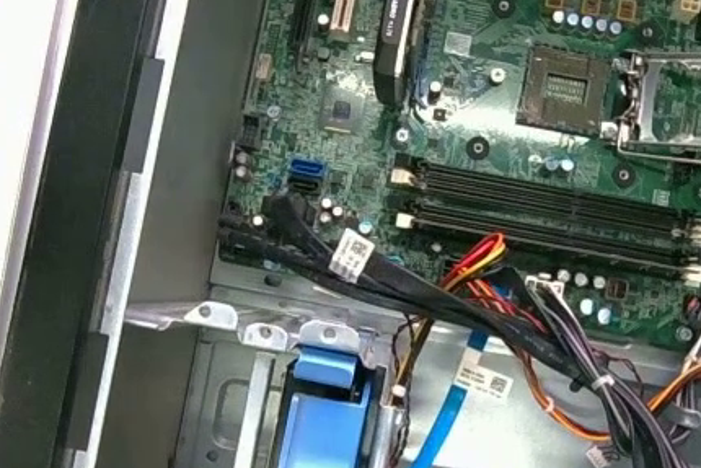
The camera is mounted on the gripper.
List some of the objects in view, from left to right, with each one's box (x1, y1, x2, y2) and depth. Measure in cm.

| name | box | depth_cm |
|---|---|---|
| blue plastic latch | [293, 346, 357, 390] | 18.1 |
| black RAM slot | [411, 204, 698, 277] | 31.3 |

